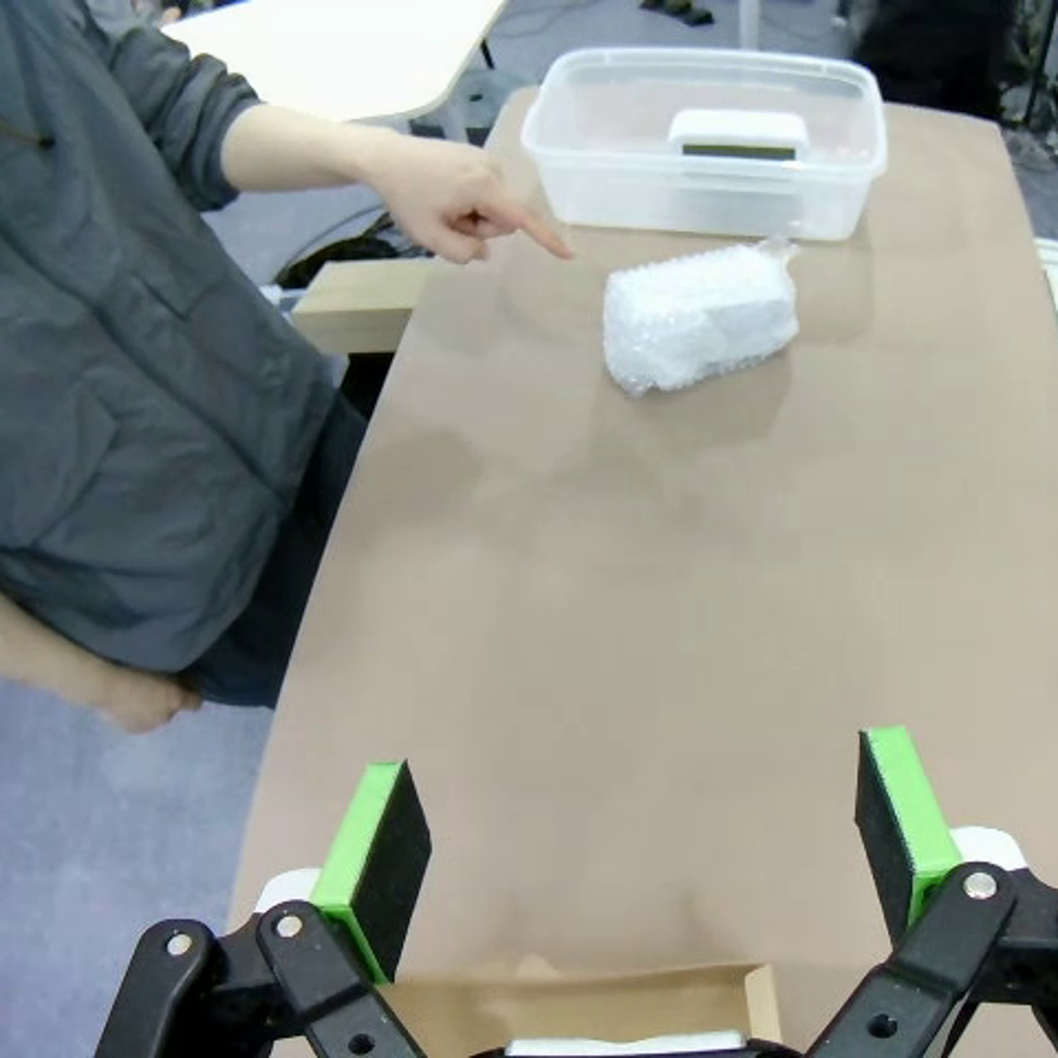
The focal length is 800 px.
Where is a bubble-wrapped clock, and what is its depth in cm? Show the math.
Location: (697, 320)
Endpoints: (602, 340), (794, 297)
Size in pixels = sqrt((794 - 602)^2 + (340 - 297)^2) = 197 px
Real size: about 15.2 cm
Depth = focal length * real size / size in pixels = 800 * 15.2 / 197 = 61.7 cm
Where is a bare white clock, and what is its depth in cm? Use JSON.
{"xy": [739, 135], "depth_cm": 69.5}
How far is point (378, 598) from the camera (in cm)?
56.7
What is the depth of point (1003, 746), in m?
0.49
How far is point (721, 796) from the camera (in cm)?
48.8
